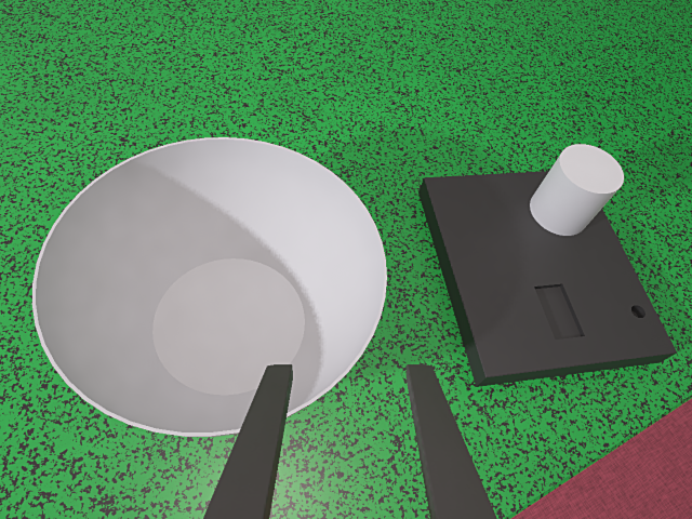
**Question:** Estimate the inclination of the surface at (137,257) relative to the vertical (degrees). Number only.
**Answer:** 33

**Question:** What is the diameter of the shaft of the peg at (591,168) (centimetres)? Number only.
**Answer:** 4.3

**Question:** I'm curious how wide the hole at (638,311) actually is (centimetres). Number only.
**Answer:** 0.9

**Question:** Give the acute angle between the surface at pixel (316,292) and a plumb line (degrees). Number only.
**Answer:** 36

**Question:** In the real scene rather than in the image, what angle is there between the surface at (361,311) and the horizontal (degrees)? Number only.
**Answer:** 66

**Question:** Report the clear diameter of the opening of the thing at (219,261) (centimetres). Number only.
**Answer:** 16.7

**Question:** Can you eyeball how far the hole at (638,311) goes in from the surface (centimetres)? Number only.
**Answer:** 0.8

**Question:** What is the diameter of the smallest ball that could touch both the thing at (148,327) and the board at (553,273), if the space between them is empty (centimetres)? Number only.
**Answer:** 7.5

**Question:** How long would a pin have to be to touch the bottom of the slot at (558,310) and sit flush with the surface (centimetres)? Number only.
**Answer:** 0.4

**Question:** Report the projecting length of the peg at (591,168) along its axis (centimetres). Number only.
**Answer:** 4.7

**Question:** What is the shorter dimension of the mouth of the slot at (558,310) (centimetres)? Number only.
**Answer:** 2.1

